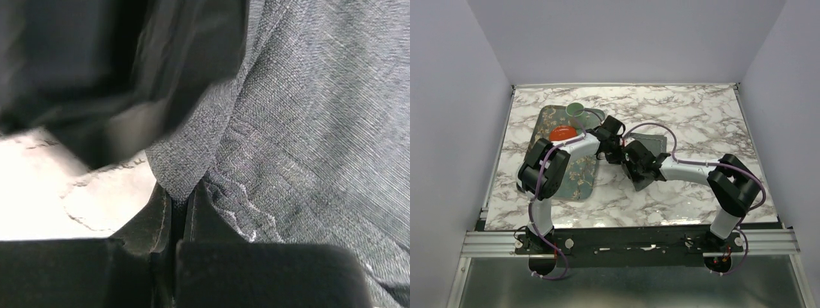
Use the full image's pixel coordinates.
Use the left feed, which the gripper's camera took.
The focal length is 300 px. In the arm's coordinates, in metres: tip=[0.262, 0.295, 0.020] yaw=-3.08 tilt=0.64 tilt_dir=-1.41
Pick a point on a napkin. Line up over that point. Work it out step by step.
Napkin: pixel (330, 115)
Spot straight below the gripper: (184, 183)
Error right in the picture: about 0.070 m
Error up in the picture: about 0.035 m
Picture right, in the arm's axes = (cos(yaw), sin(yaw)) = (cos(-3.08), sin(-3.08)) = (-0.998, -0.062)
Picture up, in the arm's axes = (-sin(yaw), cos(yaw)) = (0.062, -0.998)
Move = error right * picture right + error up * picture up = 0.070 * (-0.998, -0.062) + 0.035 * (0.062, -0.998) = (-0.068, -0.039) m
Target = tip + move = (0.262, 0.295) + (-0.068, -0.039) = (0.194, 0.256) m
Distance to move = sqrt((-0.068)^2 + (-0.039)^2) = 0.078 m
Already lined up (within 0.02 m)? 0.078 >= 0.02, so no
